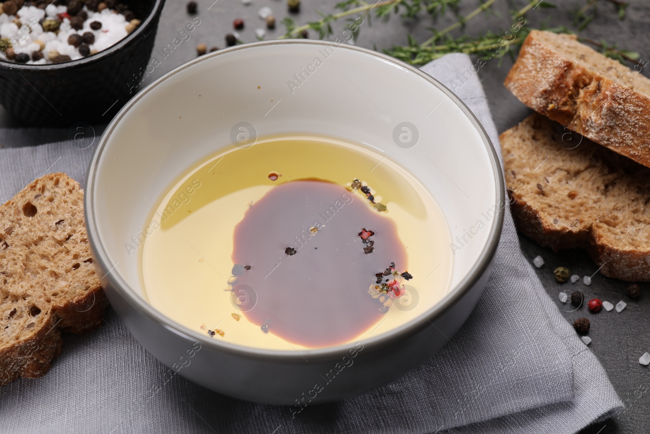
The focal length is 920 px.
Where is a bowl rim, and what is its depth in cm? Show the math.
Pixel: (318, 351)
Edges: (87, 227), (500, 234)
Apparent size = sqrt((500 - 87)^2 + (234 - 227)^2) = 413 px
Actual size: about 12.4 cm
Depth = focal length * actual size / apparent size = 920 * 12.4 / 413 = 27.6 cm
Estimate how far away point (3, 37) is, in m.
0.390
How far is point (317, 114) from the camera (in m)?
0.374
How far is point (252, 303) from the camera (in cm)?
32.0
